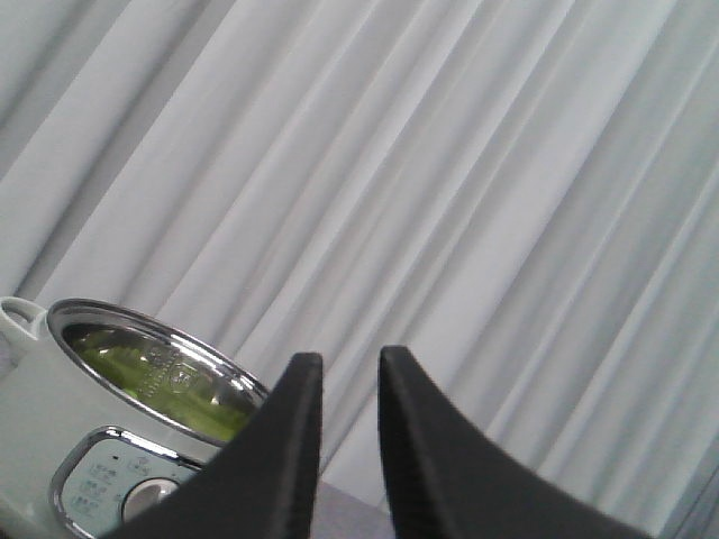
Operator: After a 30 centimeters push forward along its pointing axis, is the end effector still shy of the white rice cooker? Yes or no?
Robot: no
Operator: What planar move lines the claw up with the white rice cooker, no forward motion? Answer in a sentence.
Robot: To center the white rice cooker on the tool axis, the gripper moves 14.7 centimeters to the left and 16.1 centimeters down.
